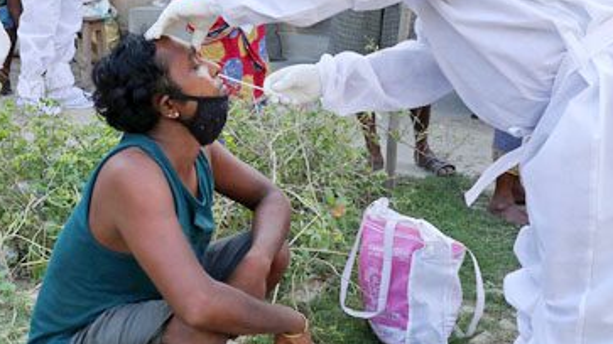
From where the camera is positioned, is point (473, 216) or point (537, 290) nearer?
point (537, 290)

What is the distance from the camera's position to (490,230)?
466cm

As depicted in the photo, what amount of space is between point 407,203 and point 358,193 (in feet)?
1.17

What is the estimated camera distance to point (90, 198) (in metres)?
2.50

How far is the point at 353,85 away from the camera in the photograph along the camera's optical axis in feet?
9.41

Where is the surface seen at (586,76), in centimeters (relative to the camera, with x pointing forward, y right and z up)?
(238, 62, 21)

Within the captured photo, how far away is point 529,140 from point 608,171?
258mm

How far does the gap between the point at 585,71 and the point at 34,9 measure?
5385mm

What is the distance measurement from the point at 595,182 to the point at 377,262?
112cm

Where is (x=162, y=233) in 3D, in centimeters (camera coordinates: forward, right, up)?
(234, -32, -14)

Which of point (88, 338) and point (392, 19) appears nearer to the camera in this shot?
point (88, 338)

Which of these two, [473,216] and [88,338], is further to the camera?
[473,216]

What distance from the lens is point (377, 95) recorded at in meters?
2.87

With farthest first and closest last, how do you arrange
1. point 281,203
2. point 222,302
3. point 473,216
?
point 473,216 > point 281,203 > point 222,302

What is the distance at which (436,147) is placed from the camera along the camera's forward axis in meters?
6.10

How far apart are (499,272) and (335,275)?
67cm

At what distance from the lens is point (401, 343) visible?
11.0ft

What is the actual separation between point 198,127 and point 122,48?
0.86ft

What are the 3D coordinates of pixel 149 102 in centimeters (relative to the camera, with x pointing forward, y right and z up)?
(248, -37, 16)

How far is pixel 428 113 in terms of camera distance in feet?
19.2

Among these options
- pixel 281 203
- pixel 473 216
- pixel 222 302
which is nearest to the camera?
pixel 222 302

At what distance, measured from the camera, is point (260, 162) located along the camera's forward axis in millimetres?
4129

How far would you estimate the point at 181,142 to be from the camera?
254cm
